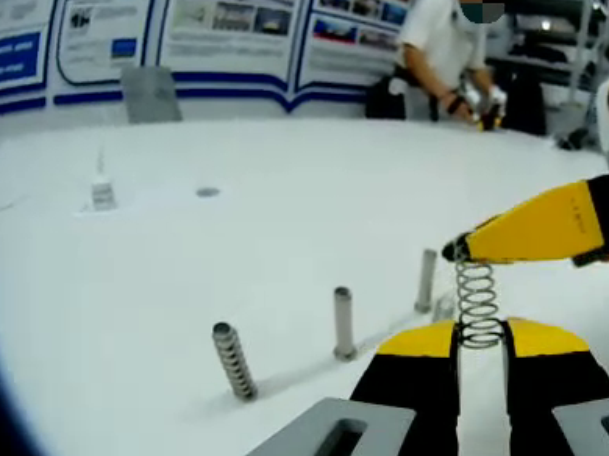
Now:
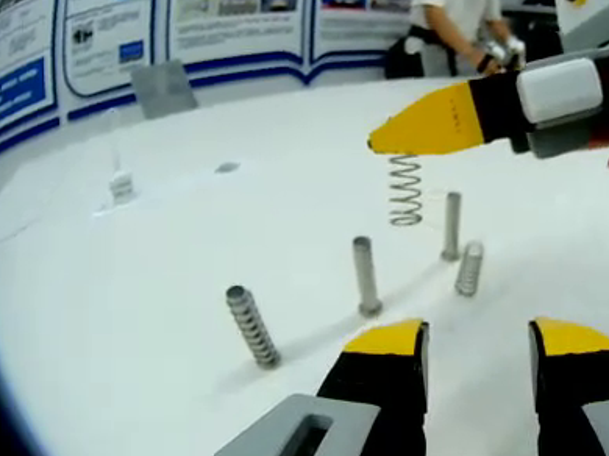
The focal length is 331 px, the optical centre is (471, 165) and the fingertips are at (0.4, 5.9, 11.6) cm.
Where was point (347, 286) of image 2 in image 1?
[324, 330]
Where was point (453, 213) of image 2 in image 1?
[428, 268]
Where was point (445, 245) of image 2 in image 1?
[419, 298]
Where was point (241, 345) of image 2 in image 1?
[221, 378]
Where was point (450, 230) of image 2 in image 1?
[424, 284]
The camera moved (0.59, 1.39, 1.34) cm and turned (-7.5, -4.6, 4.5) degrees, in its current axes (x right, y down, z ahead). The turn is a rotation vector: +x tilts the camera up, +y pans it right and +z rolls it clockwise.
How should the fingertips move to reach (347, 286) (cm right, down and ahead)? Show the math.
Match in image 1: (324, 330)
Lens distortion: too large to triangulate
Estimated depth ≈ 22.3 cm
Right of the camera ≈ -9.2 cm
Down from the camera ≈ 9.0 cm
From the fingertips = (right, down, depth) - fingertips = (-9.2, 9.0, 22.3) - (0.4, 5.9, 11.6) = (-9.6, 3.1, 10.7) cm
Between the fingers? no
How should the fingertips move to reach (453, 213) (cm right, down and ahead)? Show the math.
Match in image 1: (428, 268)
Lens distortion: too large to triangulate
Estimated depth ≈ 25.4 cm
Right of the camera = (x - centre x) * depth / focal length = (453 - 471) * 25.4 / 331 = -1.4 cm
Down from the camera = (y - centre y) * depth / focal length = (213 - 165) * 25.4 / 331 = 3.7 cm
From the fingertips = (right, down, depth) - fingertips = (-1.4, 3.7, 25.4) - (0.4, 5.9, 11.6) = (-1.8, -2.2, 13.8) cm
Between the fingers? no
